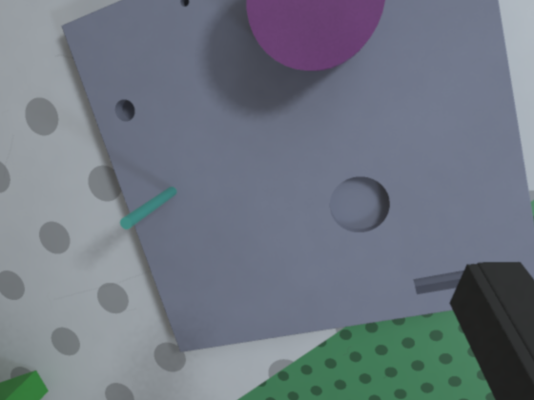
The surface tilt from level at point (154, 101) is 0 degrees.
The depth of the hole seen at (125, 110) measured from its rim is 9 mm.
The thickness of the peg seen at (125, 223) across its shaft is 5 mm.
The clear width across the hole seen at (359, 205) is 27 mm.
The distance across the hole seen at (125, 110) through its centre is 10 mm.
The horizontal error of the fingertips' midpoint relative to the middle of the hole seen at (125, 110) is 83 mm.
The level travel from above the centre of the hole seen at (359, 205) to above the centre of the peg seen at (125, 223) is 90 mm.
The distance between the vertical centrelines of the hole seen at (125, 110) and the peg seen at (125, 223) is 45 mm.
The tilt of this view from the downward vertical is 17 degrees.
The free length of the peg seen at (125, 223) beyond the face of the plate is 55 mm.
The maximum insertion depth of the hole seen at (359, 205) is 6 mm.
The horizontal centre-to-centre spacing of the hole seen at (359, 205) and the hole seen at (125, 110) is 120 mm.
